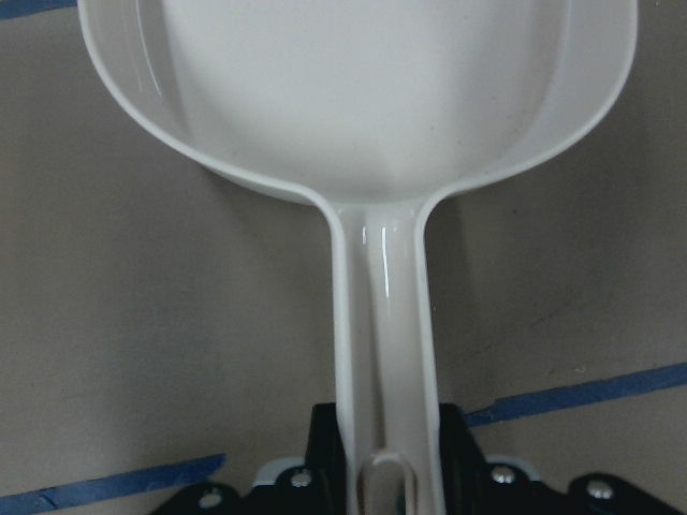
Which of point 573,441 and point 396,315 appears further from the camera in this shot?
point 573,441

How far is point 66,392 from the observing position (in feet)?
0.755

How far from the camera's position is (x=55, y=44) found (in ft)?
0.817

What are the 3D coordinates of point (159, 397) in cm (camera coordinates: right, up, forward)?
(-8.7, -6.4, 23.0)

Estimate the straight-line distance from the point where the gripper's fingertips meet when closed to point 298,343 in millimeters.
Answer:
84

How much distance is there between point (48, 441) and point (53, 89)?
16.9 centimetres

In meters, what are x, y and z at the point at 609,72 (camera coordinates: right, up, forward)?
(0.100, 0.071, 0.189)

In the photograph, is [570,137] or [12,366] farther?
[12,366]

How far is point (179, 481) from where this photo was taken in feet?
0.742

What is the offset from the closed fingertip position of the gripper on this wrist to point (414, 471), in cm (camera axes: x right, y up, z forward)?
(0.7, -0.4, -1.6)

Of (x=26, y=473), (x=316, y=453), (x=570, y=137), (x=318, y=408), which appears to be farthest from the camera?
(x=26, y=473)

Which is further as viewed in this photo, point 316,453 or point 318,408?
point 318,408

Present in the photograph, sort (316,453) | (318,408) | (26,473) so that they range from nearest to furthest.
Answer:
(316,453) < (318,408) < (26,473)

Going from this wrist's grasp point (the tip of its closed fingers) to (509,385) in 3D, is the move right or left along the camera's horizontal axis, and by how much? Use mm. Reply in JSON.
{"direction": "right", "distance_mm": 64}

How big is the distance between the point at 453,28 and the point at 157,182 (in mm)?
162

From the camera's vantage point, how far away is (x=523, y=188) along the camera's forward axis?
245 mm

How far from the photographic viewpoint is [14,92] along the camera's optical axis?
24.6 cm

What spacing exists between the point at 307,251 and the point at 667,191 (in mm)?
180

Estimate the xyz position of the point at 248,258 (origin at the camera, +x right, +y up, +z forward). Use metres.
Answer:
(-0.047, 0.001, 0.238)

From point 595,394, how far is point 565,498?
0.466ft

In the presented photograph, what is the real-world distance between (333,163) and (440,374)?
112 millimetres

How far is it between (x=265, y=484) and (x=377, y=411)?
2.01 inches

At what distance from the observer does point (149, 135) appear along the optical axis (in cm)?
24.4

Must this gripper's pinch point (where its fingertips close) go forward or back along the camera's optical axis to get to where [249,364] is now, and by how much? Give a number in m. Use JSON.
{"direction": "forward", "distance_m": 0.073}

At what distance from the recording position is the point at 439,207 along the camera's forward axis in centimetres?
24.3

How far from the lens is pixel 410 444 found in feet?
0.484

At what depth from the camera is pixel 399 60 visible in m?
0.241
